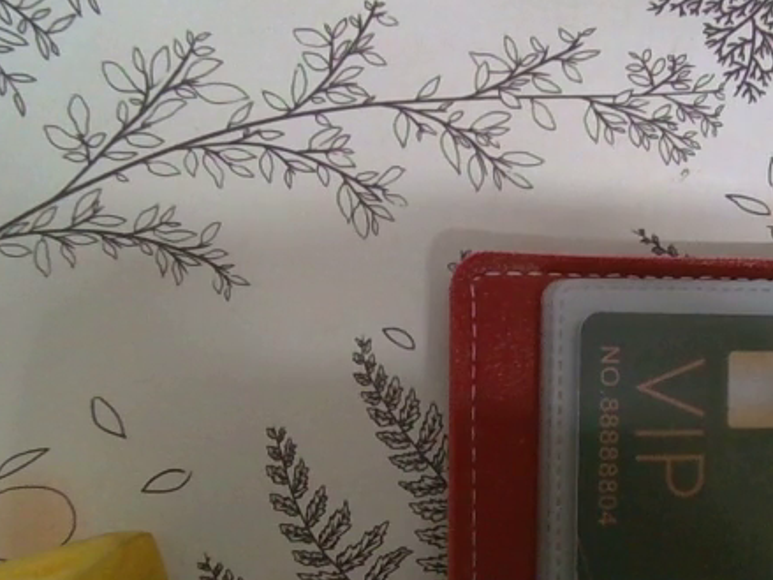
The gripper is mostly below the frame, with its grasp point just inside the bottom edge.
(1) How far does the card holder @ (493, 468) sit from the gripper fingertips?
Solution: 12 mm.
